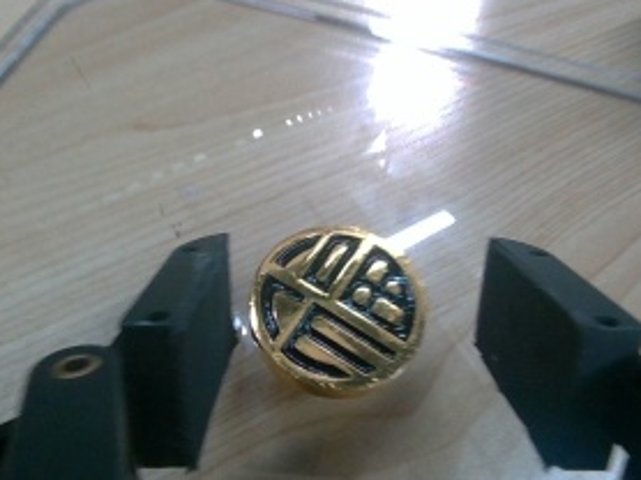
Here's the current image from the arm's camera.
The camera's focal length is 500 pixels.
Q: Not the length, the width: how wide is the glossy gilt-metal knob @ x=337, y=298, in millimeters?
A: 33 millimeters
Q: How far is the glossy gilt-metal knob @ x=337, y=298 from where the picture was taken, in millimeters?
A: 93 millimeters
